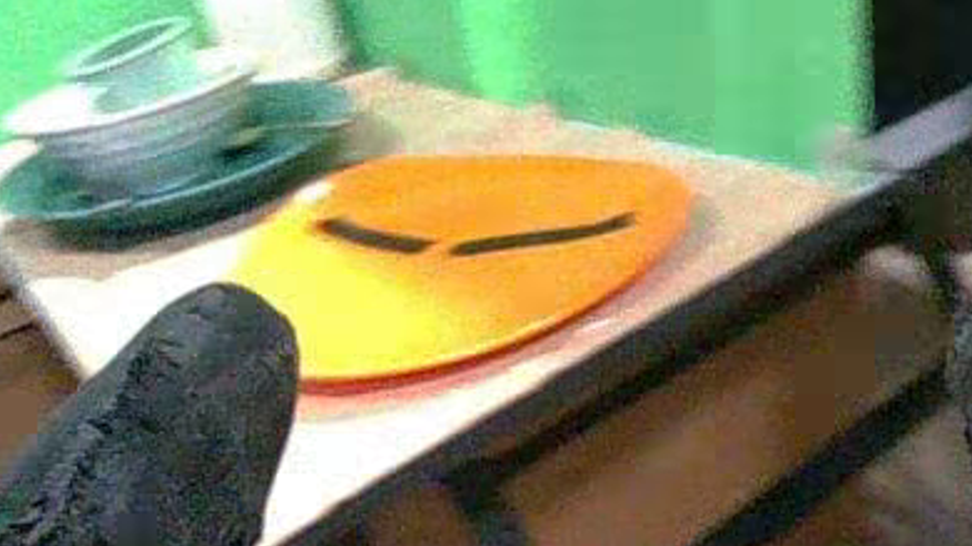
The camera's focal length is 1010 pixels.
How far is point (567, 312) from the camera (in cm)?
39.6
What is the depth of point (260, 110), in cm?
70.0
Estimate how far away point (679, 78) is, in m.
0.547
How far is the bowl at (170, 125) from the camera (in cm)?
56.9
